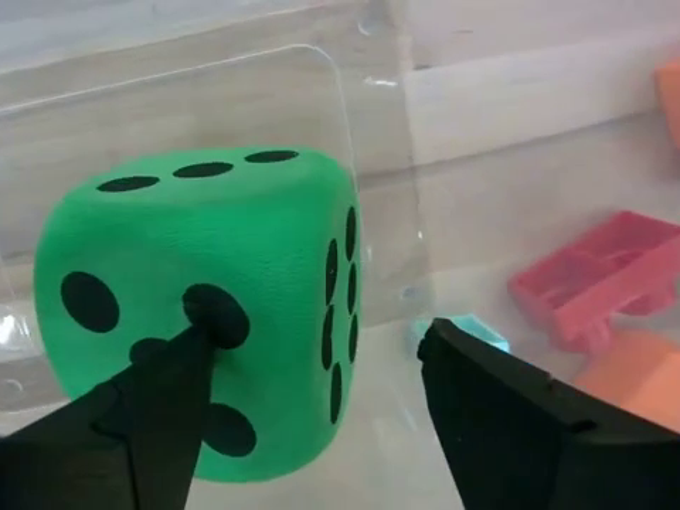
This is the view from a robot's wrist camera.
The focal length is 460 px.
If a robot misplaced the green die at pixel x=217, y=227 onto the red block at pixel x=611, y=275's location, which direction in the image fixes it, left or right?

Left.

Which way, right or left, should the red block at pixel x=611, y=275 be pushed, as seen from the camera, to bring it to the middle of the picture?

Left.

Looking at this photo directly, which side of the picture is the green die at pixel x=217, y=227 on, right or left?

Left.

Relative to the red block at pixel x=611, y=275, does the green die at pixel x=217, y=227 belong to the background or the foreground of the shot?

The foreground.

